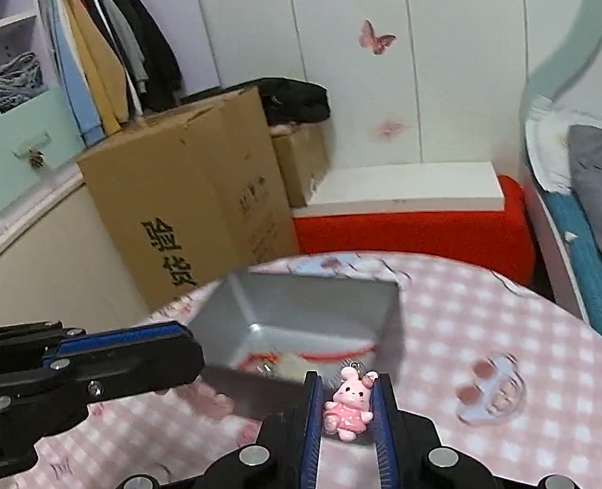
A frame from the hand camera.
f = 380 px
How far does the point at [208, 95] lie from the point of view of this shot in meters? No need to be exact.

I'd say 1.38 meters.

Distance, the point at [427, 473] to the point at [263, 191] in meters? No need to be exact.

0.99 meters or so.

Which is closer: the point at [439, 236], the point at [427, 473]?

It looks like the point at [427, 473] is nearer.

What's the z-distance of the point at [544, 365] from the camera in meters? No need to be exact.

That's 0.23 meters.

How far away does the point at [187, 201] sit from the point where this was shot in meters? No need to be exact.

Estimated at 0.88 meters.

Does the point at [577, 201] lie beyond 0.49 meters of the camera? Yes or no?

yes

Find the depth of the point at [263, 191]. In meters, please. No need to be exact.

Close to 1.03 meters.

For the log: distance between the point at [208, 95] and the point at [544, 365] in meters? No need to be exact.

That's roughly 1.44 meters.

